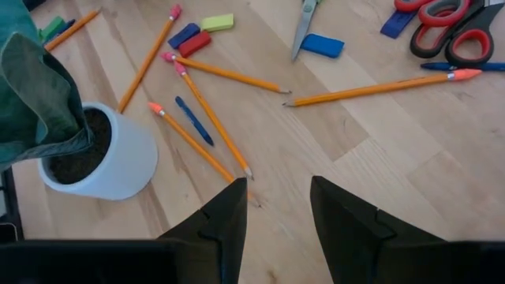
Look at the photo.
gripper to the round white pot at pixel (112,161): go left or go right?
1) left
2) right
1
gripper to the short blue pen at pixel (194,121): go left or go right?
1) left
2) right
1
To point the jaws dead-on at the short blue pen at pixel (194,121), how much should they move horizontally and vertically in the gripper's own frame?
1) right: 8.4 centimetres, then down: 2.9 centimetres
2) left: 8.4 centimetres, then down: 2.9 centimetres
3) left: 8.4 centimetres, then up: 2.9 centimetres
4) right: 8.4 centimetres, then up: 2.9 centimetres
2
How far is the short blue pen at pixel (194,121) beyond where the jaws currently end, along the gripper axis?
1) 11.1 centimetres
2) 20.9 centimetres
2
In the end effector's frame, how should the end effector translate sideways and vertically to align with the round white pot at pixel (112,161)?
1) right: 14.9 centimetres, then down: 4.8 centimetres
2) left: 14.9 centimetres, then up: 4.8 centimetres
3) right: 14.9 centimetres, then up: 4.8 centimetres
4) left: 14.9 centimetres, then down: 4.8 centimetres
4
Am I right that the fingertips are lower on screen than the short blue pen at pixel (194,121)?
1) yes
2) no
1
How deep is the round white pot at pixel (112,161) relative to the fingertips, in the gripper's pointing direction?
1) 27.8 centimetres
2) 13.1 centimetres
2
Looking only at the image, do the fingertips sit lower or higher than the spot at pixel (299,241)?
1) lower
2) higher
2
